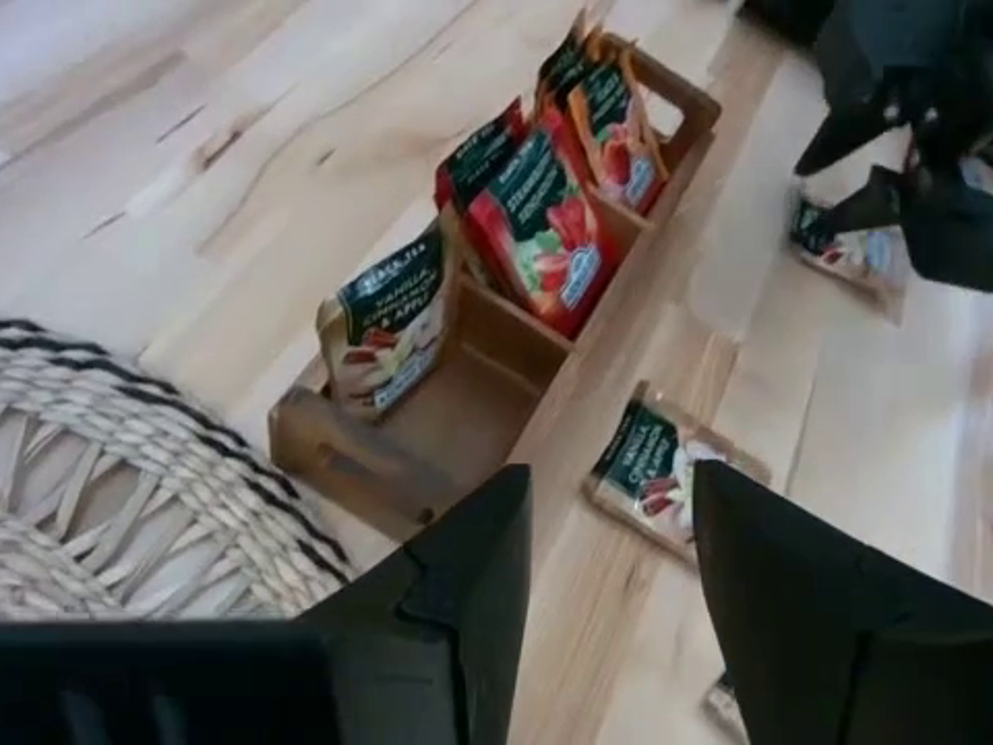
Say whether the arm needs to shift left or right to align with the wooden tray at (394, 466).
I'd say left.
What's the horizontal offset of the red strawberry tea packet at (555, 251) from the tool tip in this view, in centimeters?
1cm to the left or so.
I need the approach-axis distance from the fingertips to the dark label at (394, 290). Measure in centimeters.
11cm along the approach axis.
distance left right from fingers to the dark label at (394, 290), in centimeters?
6cm to the left, more or less.
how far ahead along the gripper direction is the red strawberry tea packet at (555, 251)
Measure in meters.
Estimated 0.17m.
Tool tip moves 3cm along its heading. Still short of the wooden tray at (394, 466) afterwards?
Yes
